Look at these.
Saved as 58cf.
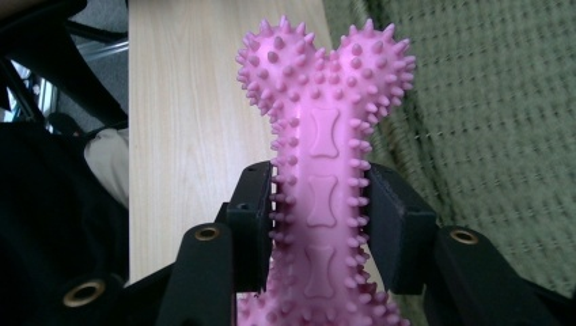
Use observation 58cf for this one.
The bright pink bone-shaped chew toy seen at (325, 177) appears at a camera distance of 7.7 cm.
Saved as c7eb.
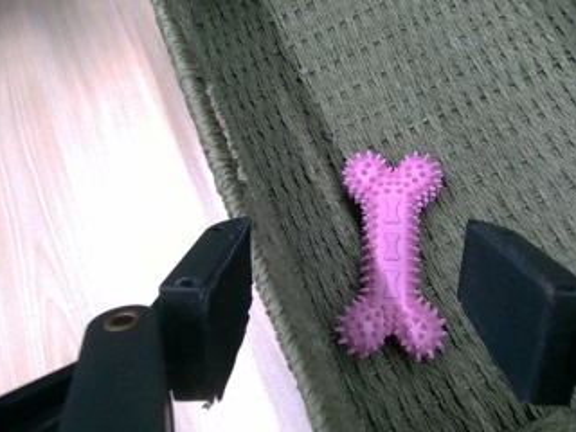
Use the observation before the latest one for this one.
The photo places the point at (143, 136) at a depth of 31.7 cm.
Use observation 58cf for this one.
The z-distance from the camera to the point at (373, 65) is 8.0 cm.
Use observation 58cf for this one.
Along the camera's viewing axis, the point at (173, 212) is 28.3 cm out.
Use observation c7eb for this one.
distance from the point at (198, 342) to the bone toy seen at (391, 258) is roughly 15.5 cm
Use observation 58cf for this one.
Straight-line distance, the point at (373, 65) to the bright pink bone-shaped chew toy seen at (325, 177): 3.3 cm.
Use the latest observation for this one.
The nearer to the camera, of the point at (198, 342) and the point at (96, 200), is the point at (198, 342).
